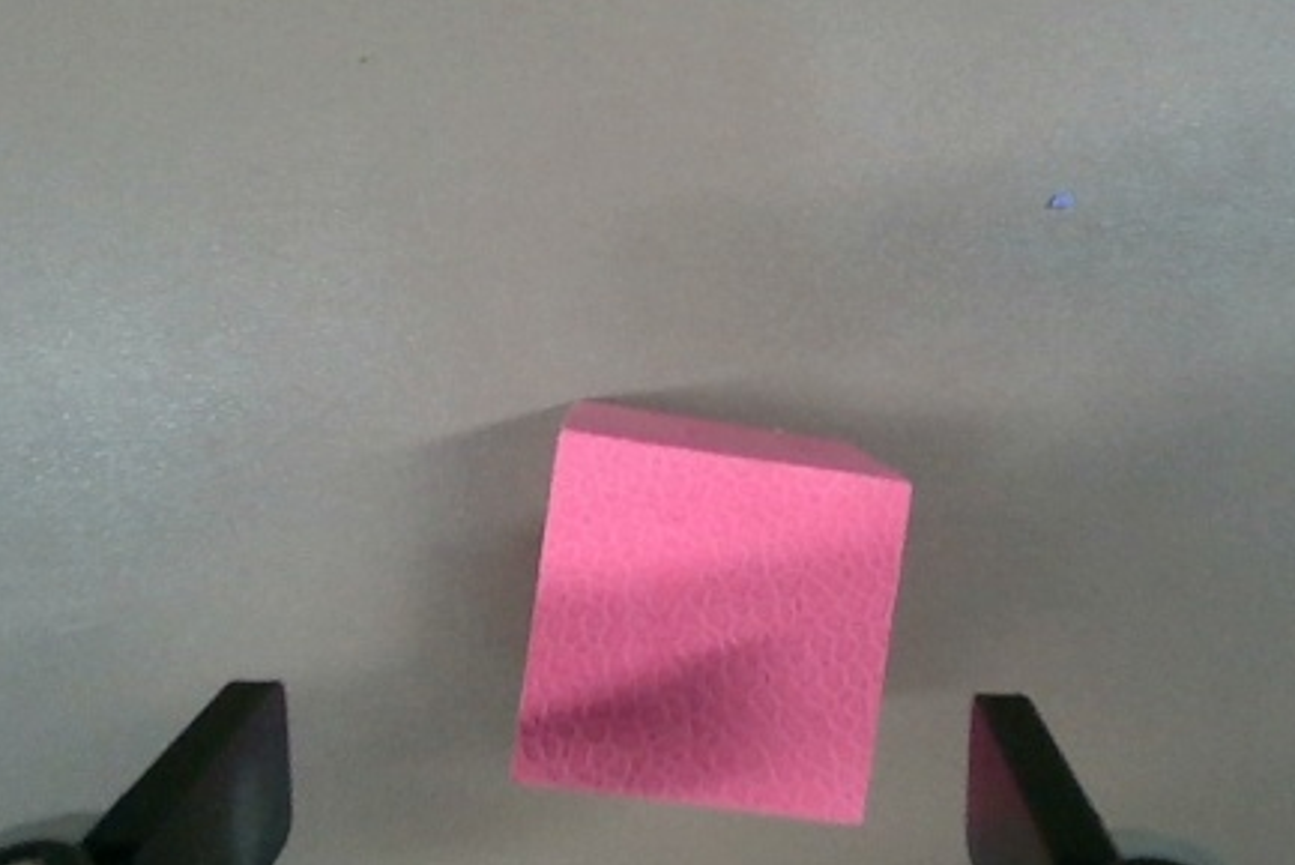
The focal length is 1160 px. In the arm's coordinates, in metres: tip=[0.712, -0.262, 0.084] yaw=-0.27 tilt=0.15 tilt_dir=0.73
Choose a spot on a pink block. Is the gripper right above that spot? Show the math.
Pink block: at (716, 558)
Spot straight below the gripper: (628, 700)
Gap right in the image ≈ 0.015 m
Gap up in the image ≈ 0.022 m
Image right, in the arm's axes = (cos(yaw), sin(yaw)) = (cos(-0.27), sin(-0.27)) = (0.964, -0.267)
Image up, in the arm's axes = (-sin(yaw), cos(yaw)) = (0.267, 0.964)
Move = gap right × image right + gap up × image up = 0.015 × (0.964, -0.267) + 0.022 × (0.267, 0.964) = (0.020, 0.017) m
Target = tip + move = (0.712, -0.262) + (0.020, 0.017) = (0.732, -0.245) m
Distance to move = √(0.020² + 0.017²) = 0.026 m
Lined up (within 0.02 m)? 0.026 ≥ 0.02, so no
